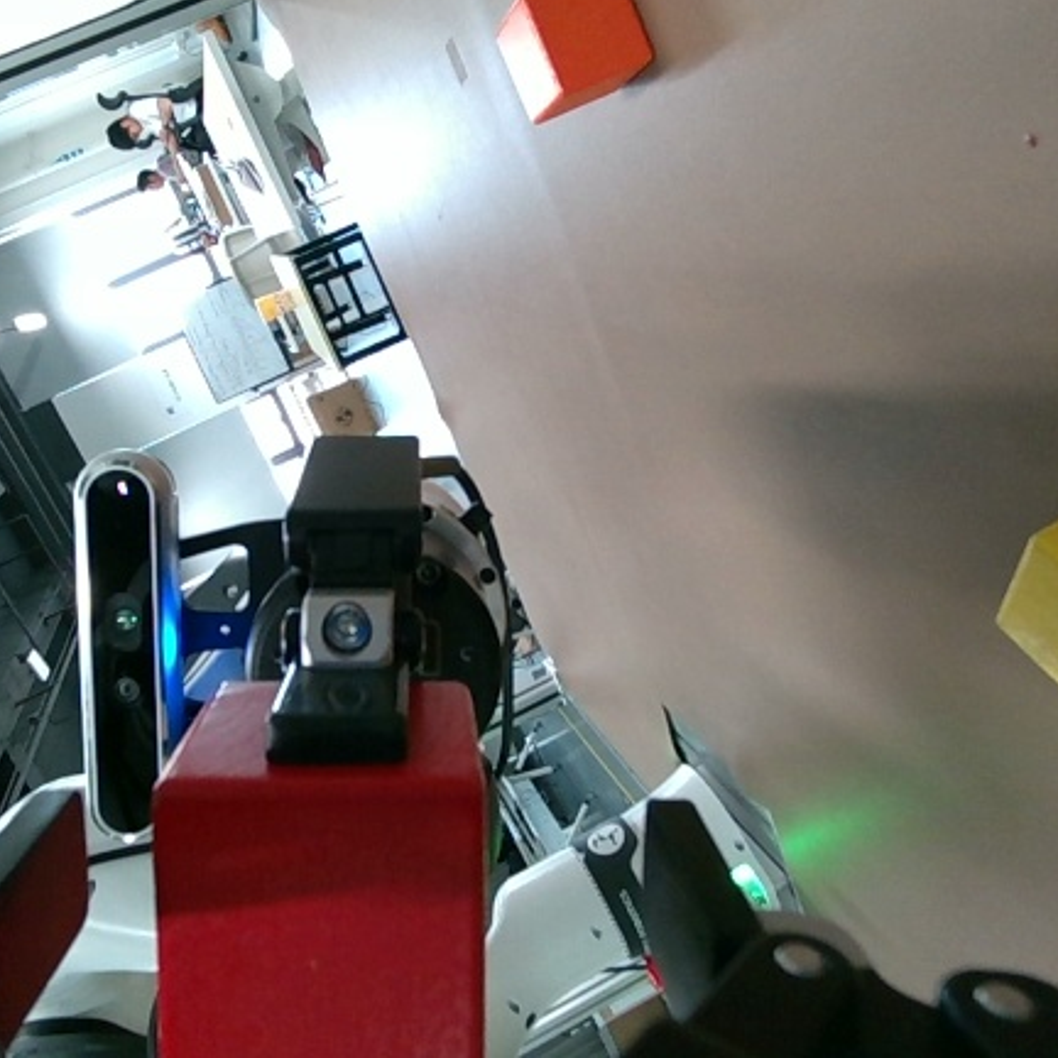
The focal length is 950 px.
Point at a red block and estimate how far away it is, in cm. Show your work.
Pixel: (324, 885)
Edge pixels: (155, 870), (483, 870)
Size in pixels = 483 − 155 = 328 px
True size ≈ 6.0 cm
Distance from the camera = focal length × true size ÷ size in pixels = 950 × 6.0 ÷ 328 = 17.4 cm
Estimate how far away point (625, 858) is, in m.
0.85
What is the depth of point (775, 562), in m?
0.54
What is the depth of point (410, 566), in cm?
20.6
